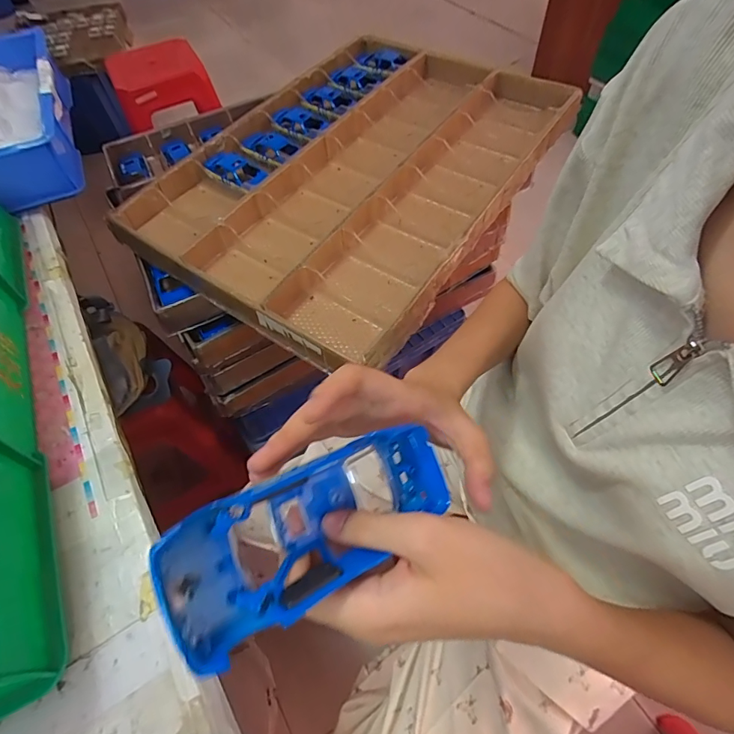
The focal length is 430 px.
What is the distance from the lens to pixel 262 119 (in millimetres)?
764

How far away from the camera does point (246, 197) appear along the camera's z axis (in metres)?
0.625

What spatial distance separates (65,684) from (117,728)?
0.155 ft

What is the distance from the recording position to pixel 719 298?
0.676 feet

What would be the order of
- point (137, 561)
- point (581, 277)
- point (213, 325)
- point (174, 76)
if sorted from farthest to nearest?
1. point (174, 76)
2. point (213, 325)
3. point (137, 561)
4. point (581, 277)

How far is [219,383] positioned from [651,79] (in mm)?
664

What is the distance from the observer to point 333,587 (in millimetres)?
177

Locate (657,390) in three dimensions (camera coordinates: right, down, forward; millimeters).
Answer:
(165, 13, 243)

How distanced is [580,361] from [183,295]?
52.7cm

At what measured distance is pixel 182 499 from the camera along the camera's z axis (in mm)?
947

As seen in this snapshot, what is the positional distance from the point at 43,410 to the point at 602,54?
2329 mm

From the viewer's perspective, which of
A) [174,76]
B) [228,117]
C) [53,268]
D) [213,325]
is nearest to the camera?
[53,268]

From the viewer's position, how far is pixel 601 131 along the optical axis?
27.2 centimetres

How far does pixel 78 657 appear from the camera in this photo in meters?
0.296

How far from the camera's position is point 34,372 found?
0.426 meters

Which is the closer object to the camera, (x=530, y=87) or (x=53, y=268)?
(x=53, y=268)

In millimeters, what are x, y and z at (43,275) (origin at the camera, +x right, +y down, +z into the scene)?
(-378, -106, 498)

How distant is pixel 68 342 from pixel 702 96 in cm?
54.5

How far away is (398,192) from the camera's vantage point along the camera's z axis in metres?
0.665

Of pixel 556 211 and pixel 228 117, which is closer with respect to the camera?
pixel 556 211

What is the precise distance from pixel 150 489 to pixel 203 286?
2.415 feet

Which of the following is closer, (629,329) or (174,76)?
(629,329)

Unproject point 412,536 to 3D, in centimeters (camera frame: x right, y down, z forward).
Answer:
(1.9, 7.3, 18.3)
